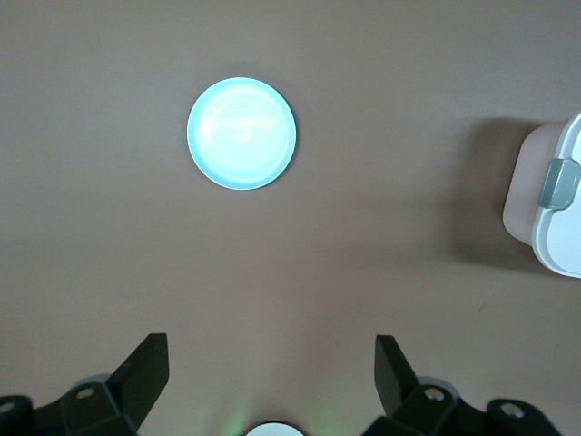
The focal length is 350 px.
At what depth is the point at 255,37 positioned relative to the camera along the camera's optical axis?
1.880 feet

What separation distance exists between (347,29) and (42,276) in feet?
2.35

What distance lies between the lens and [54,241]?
657 mm

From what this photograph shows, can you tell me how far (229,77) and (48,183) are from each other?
382mm

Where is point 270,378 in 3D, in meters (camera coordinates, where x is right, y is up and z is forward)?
(-0.046, -0.309, 0.692)

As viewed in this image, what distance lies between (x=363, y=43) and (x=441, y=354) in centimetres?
57.7

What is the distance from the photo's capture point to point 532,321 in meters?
0.65

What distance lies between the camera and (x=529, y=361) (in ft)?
2.17

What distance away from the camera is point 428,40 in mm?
562

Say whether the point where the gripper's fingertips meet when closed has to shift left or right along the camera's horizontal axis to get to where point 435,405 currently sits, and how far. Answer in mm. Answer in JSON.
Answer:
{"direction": "right", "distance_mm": 51}

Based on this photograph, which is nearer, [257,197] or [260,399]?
[257,197]

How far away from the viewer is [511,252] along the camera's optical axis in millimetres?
623

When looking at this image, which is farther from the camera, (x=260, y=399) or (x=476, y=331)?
(x=260, y=399)

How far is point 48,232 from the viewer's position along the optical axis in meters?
0.65

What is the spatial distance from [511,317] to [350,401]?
344 mm

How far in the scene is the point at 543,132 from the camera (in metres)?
0.53

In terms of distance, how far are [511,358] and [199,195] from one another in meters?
0.66

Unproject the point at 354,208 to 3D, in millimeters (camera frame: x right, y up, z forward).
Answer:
(108, 24, 620)

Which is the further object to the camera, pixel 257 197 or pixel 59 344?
pixel 59 344

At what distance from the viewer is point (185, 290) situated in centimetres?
66.4

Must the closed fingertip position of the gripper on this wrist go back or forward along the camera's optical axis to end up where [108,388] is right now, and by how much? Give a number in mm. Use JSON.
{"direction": "back", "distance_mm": 52}

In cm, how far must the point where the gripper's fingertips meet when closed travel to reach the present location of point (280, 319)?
51.7

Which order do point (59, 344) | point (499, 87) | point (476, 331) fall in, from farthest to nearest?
point (59, 344), point (476, 331), point (499, 87)

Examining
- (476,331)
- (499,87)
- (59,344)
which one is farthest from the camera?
(59,344)

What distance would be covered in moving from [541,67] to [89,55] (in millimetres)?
746

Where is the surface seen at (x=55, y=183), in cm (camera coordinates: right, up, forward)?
(-43.2, 7.1, 63.5)

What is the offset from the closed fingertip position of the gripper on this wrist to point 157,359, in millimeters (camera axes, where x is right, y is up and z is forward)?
(-44, 7, -24)
